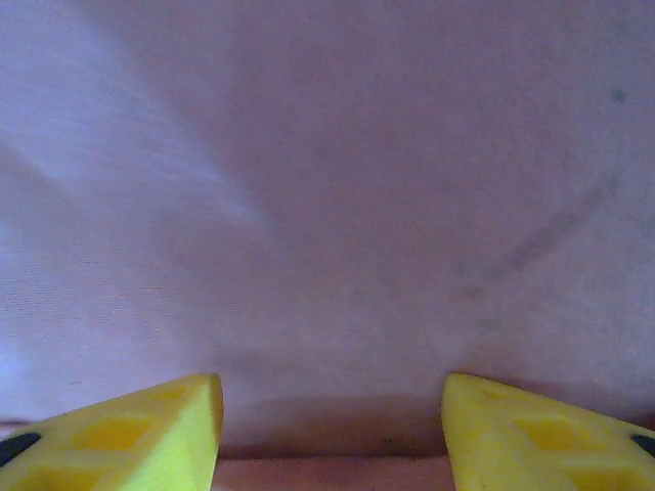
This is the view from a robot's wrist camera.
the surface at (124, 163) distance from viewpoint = 7.4 centimetres
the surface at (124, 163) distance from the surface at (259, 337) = 4.7 centimetres
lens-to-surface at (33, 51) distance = 6.6 centimetres
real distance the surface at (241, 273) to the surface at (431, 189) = 4.3 centimetres
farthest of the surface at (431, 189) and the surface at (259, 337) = the surface at (259, 337)
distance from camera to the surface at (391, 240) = 7.4 centimetres
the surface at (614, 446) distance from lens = 6.1 centimetres
